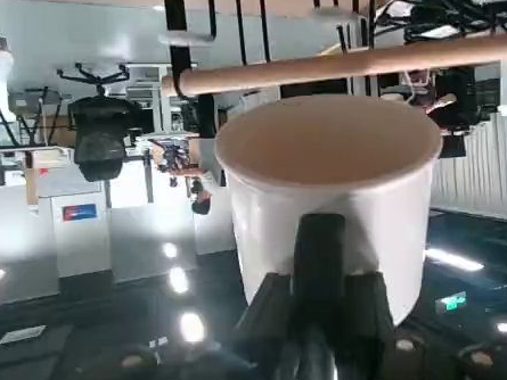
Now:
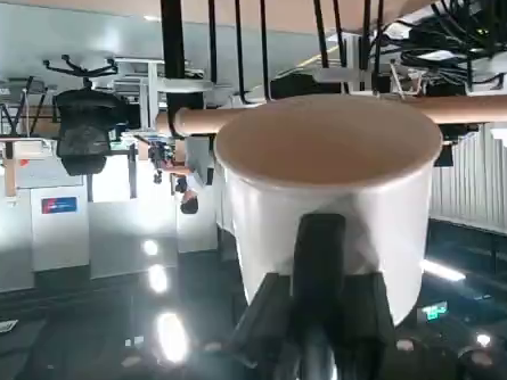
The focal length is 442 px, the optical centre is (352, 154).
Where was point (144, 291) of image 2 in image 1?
[165, 294]
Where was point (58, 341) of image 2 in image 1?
[85, 345]
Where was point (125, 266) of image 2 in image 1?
[146, 270]
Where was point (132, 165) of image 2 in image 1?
[148, 170]
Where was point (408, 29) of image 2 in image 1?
[409, 6]
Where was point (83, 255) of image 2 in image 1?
[105, 260]
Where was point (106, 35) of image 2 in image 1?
[116, 42]
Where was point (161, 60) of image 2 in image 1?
[171, 64]
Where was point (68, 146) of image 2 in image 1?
[85, 152]
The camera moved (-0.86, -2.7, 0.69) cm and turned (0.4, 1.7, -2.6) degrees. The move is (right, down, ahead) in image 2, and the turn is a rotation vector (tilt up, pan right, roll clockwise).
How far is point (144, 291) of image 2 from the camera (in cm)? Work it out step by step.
In image 1: (165, 294)
Lens distortion: small
With the camera's turn undone = (165, 294) rotated by (-0.4, -1.7, 2.6) degrees = (143, 290)
Disparity in x = 143 - 144 = -1 px, too small to triangulate
Depth by eye ~ 675.7 cm
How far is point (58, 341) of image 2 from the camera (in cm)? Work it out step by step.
In image 1: (85, 345)
Lens distortion: small
With the camera's turn undone = (85, 345) rotated by (-0.4, -1.7, 2.6) degrees = (57, 339)
Disparity in y = 339 - 341 = -2 px, too small to triangulate
Depth by eye ~ 541.1 cm
